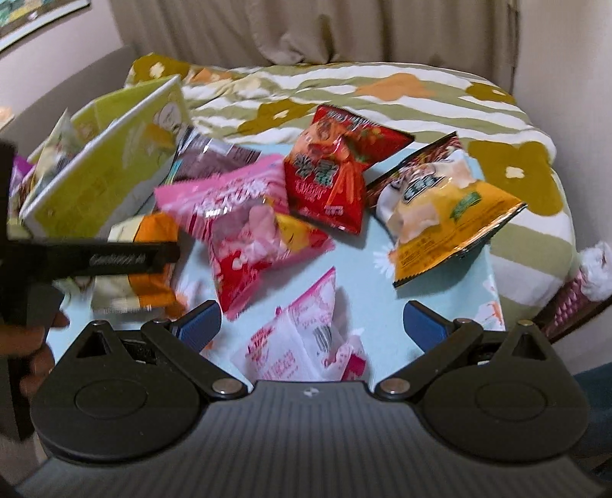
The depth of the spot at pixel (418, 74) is 0.889 metres.
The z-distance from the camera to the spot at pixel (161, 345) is 0.073 metres.
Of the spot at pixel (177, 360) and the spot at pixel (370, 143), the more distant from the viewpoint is the spot at pixel (370, 143).
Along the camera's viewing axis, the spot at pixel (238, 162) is 0.268 metres out.
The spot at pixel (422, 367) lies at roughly 0.064 metres from the camera.
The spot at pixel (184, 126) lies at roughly 0.385 metres from the camera.
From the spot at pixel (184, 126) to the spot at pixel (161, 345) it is 0.401 metres.
